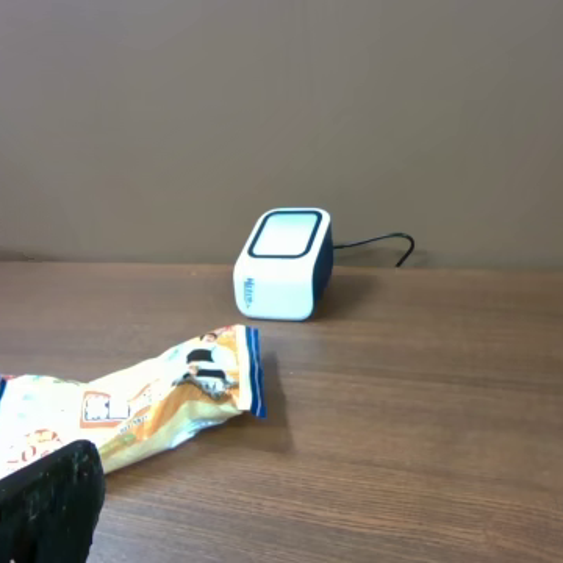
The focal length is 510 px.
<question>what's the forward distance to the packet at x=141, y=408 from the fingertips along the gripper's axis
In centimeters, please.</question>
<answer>21.5 cm</answer>
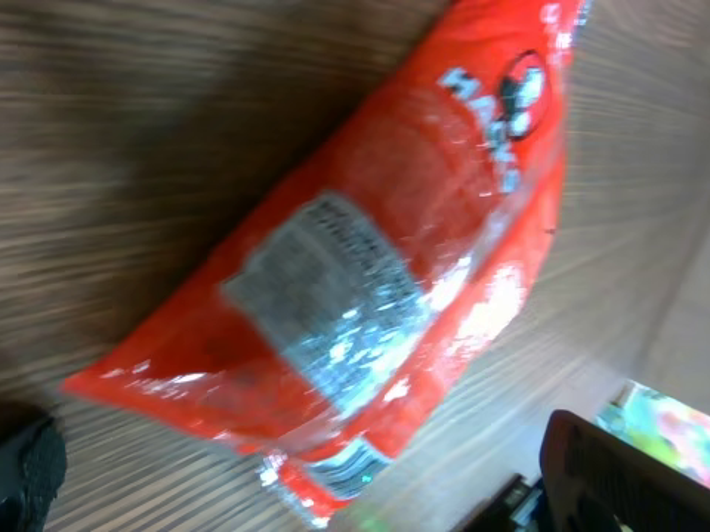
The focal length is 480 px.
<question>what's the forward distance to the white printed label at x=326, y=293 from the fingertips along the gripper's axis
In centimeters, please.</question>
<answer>1.0 cm</answer>
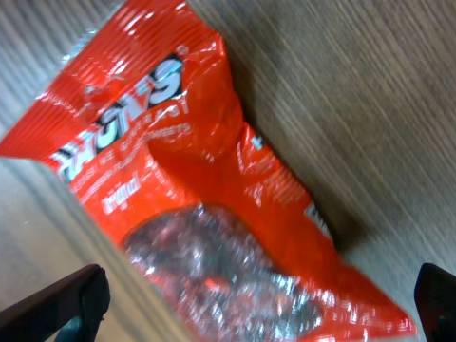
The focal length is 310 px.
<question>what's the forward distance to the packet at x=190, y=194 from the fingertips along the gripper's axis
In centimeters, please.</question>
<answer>2.6 cm</answer>
